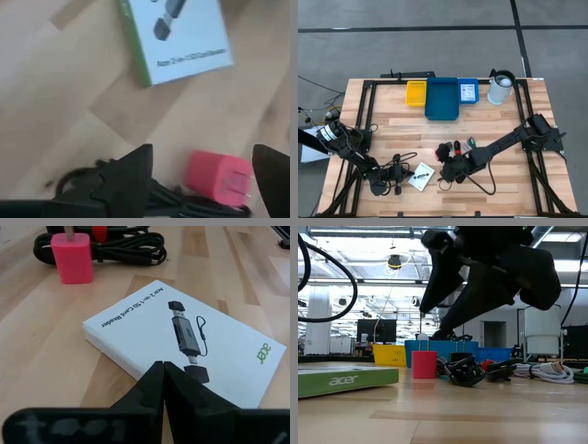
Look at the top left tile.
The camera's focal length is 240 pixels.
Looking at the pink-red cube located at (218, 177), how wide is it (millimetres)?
roughly 32 millimetres

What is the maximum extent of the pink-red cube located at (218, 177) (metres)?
roughly 0.05 metres

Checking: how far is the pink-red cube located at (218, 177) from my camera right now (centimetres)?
roughly 16 centimetres

